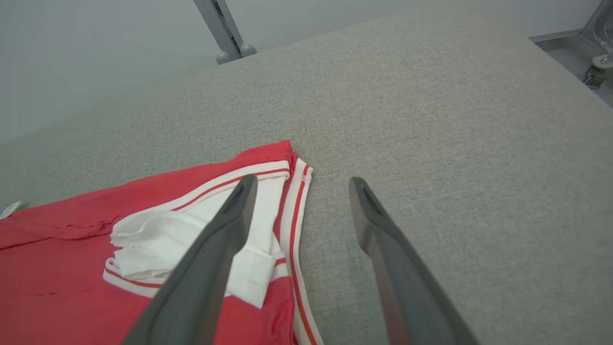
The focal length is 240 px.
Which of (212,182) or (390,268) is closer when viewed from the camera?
(390,268)

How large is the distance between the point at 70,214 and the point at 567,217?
40.7 cm

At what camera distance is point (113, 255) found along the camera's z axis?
198mm

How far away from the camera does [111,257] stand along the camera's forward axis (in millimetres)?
198

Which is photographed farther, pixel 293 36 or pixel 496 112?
pixel 293 36

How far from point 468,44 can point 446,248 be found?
234mm

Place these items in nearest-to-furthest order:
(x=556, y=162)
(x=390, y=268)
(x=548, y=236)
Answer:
(x=390, y=268) → (x=548, y=236) → (x=556, y=162)

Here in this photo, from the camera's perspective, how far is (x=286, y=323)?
0.137 metres

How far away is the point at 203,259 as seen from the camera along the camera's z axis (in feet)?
0.221

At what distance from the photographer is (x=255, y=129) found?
0.248 m

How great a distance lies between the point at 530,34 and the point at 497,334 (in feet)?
2.667

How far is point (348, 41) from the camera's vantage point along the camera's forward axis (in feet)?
1.021

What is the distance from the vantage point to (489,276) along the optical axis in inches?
5.70

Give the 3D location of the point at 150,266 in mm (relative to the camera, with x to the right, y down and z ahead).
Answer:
(-112, 70, 166)

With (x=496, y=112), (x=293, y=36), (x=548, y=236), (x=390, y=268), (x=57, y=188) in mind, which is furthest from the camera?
(x=293, y=36)

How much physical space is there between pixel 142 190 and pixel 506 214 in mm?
293

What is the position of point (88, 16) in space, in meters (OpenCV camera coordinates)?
(-0.488, -0.345, 0.499)

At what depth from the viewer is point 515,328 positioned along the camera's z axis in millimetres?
131

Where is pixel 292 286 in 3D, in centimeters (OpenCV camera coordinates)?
(-0.8, 7.5, 15.0)

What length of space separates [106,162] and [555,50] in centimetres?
103.3

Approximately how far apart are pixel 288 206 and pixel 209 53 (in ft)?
1.933

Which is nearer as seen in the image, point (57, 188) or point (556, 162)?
point (556, 162)

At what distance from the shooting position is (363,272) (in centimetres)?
16.1
